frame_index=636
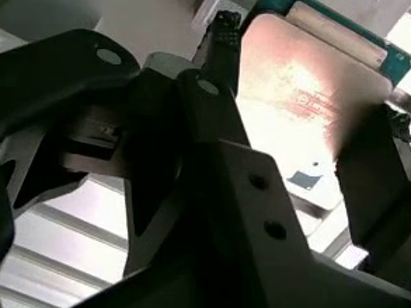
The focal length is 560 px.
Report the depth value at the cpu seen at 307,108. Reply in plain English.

Seen from the camera, the cpu seen at 307,108 lies at a depth of 14.7 cm.

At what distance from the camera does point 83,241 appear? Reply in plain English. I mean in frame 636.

Point 83,241 lies at roughly 33.2 cm from the camera.

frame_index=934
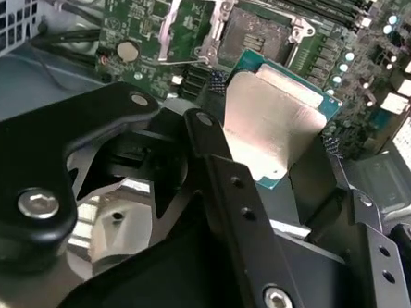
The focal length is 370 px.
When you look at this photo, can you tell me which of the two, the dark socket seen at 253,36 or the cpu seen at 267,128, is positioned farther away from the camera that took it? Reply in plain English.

Measured from the camera, the farther of the dark socket seen at 253,36 and the cpu seen at 267,128 is the dark socket.

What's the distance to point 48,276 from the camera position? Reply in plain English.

Relative to the camera, point 48,276 sits at a depth of 6.7 cm.

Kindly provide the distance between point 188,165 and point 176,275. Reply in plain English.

Straight-line distance, point 188,165 to point 176,275: 3.6 cm.

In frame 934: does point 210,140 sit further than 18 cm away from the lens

no

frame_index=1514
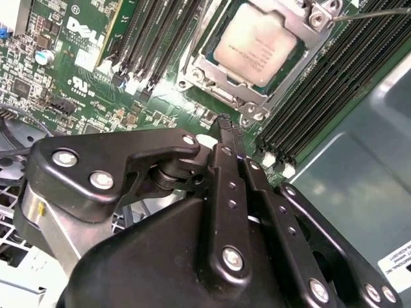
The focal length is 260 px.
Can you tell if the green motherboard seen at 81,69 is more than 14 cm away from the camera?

yes

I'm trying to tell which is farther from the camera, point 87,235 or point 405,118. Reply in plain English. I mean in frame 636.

Of point 87,235 and point 405,118, the one sitting further away is point 87,235.

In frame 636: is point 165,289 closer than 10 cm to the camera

yes

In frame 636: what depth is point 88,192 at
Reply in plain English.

The range from the camera to point 88,192 is 30.9 cm.

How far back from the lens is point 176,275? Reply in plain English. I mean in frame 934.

The camera is separated from point 176,275 by 6.7 cm.

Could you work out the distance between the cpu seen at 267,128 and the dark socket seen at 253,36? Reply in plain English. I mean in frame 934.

From the cpu seen at 267,128 to the dark socket seen at 253,36 it is 22.7 cm.

